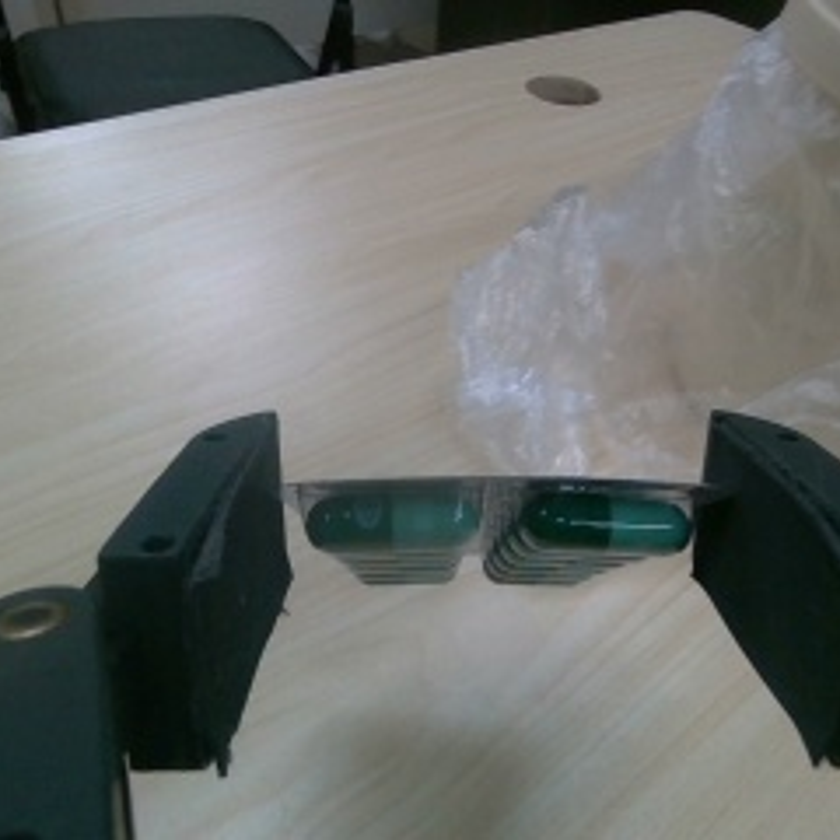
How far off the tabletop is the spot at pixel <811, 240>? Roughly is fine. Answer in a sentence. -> Relative to the tabletop, the height of the spot at pixel <811, 240> is 84mm.
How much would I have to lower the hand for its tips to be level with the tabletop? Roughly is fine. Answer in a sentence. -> The tool tip's height over the tabletop is 103mm.
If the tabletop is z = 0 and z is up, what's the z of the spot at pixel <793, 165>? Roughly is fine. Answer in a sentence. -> Measured up from the tabletop, the spot at pixel <793, 165> is at 99mm.
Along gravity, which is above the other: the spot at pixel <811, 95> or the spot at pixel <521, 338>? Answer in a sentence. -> Of the spot at pixel <811, 95> and the spot at pixel <521, 338>, the spot at pixel <811, 95> is higher.
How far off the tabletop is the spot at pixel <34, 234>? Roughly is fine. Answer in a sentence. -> Measured up from the tabletop, the spot at pixel <34, 234> is at 0mm.
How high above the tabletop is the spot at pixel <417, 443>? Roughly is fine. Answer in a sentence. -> Relative to the tabletop, the height of the spot at pixel <417, 443> is 0mm.
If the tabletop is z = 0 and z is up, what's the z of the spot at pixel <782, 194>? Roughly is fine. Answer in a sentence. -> The spot at pixel <782, 194> is 91mm above the tabletop.
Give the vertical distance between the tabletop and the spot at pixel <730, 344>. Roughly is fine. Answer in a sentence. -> Relative to the tabletop, the height of the spot at pixel <730, 344> is 45mm.
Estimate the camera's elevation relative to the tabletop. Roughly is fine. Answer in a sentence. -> The camera is 187mm above the tabletop.
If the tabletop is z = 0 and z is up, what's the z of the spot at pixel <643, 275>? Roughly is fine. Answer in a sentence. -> The spot at pixel <643, 275> is 56mm above the tabletop.
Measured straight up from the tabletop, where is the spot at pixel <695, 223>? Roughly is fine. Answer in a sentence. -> The spot at pixel <695, 223> is 72mm above the tabletop.
